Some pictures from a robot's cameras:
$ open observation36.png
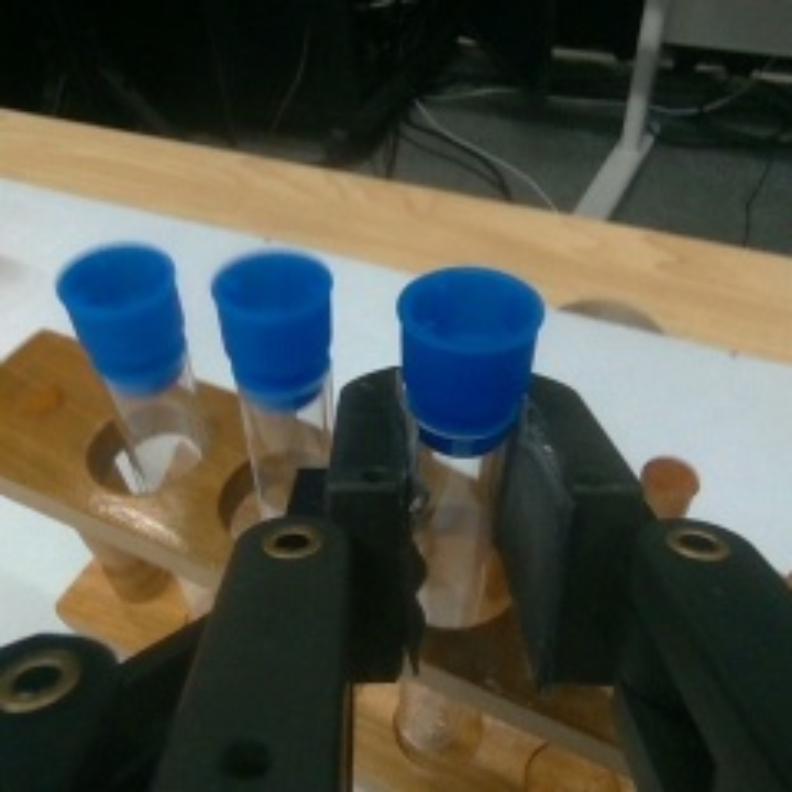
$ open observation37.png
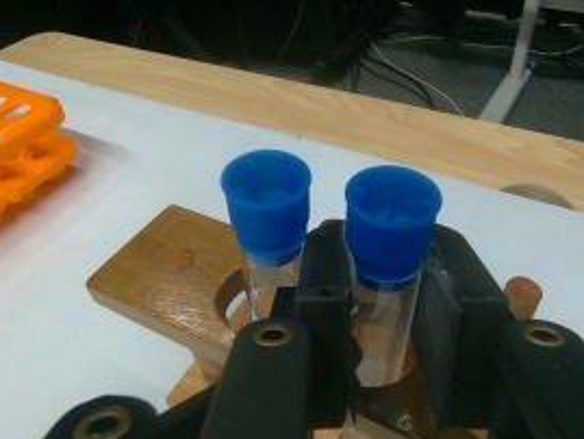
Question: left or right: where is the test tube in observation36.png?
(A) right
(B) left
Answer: (B) left

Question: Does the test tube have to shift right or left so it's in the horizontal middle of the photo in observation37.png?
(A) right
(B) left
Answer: (B) left

